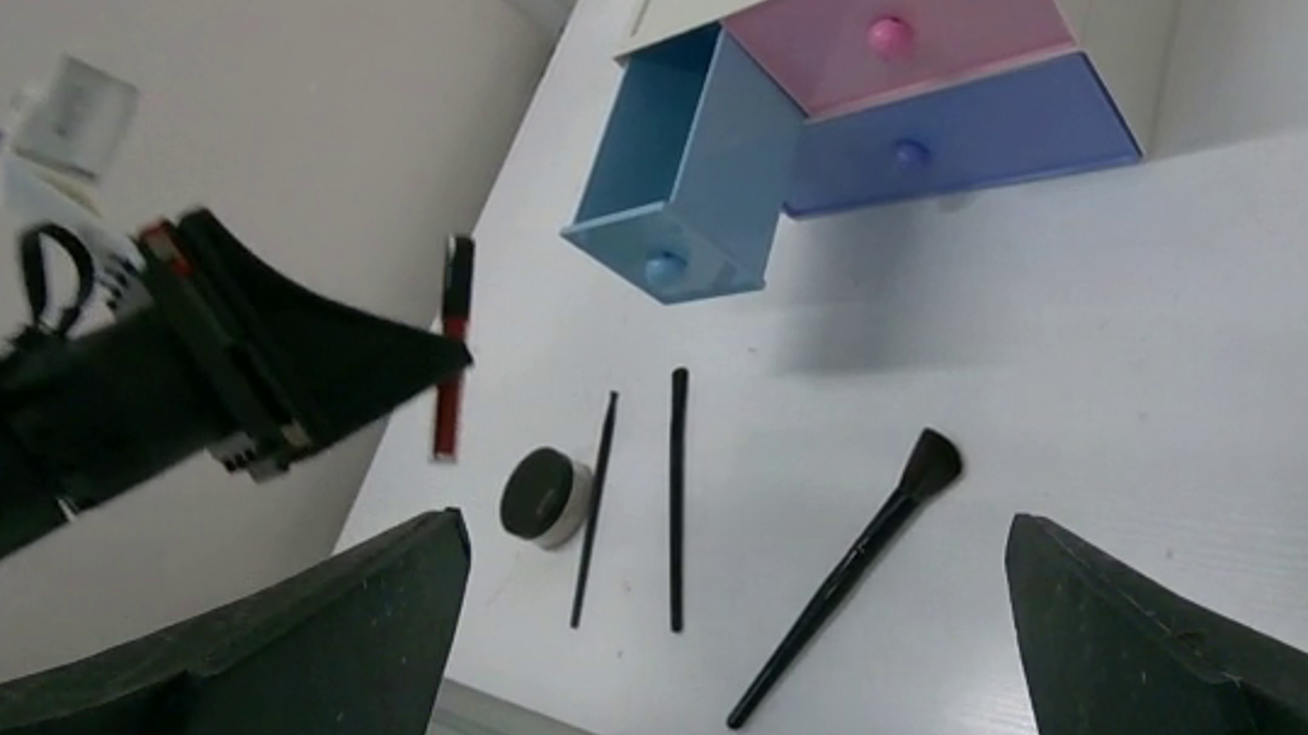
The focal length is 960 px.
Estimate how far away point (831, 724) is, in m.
0.434
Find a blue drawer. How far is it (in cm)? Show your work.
Location: (695, 156)
Edges: (650, 291), (742, 51)
Apparent size = sqrt((742 - 650)^2 + (291 - 51)^2) = 257 px
Actual size: about 12.4 cm
Distance from the camera = focal length * actual size / apparent size = 960 * 12.4 / 257 = 46.3 cm
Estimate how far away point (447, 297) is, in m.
0.420
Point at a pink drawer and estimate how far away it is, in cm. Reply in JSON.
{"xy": [954, 8], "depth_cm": 40.3}
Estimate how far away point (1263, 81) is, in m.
0.434
